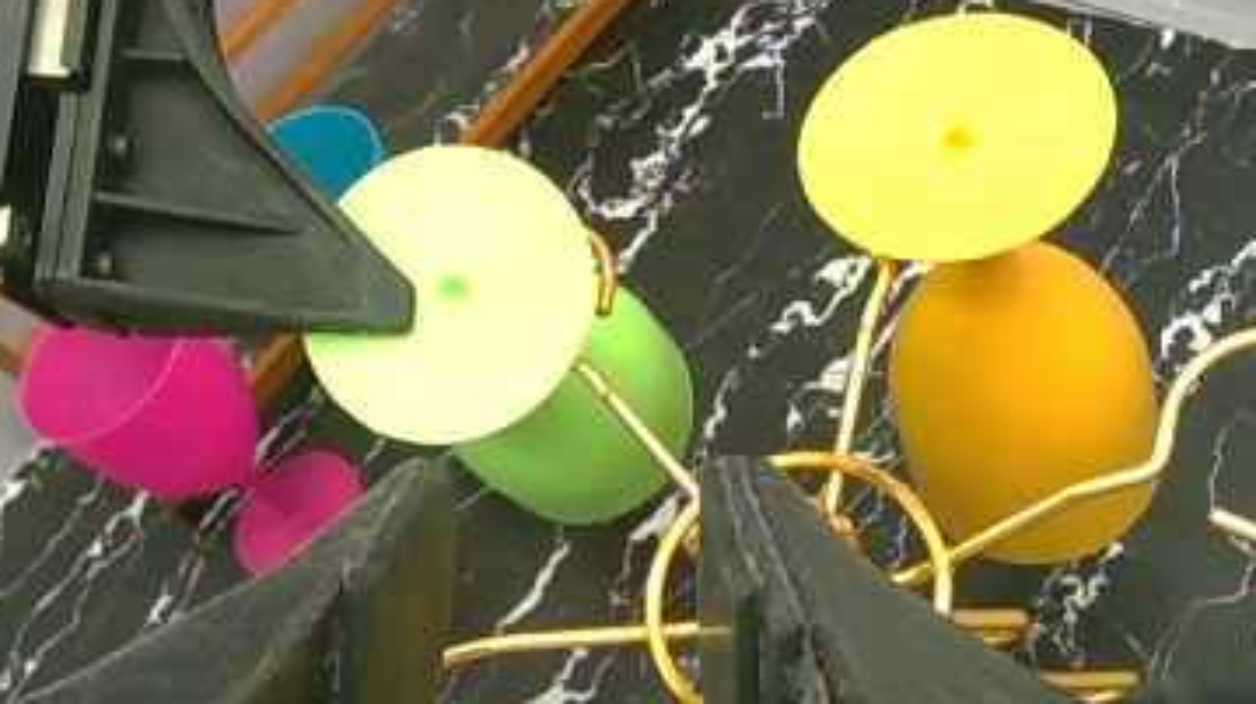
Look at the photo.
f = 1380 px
1. Would choosing the disc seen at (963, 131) be an error if the request was for whichever of the disc and the pink cup seen at (152, 411) is further right in the image?
no
2. Does dragging the pink cup seen at (152, 411) leftward take it away from the middle of the image?
yes
3. Going to the green cup seen at (565, 464) after the disc, would the gripper head left or right?
left
4. Suppose a cable pulls the disc and the pink cup seen at (152, 411) toward the lens at the same speed. Does the disc arrive first?
yes
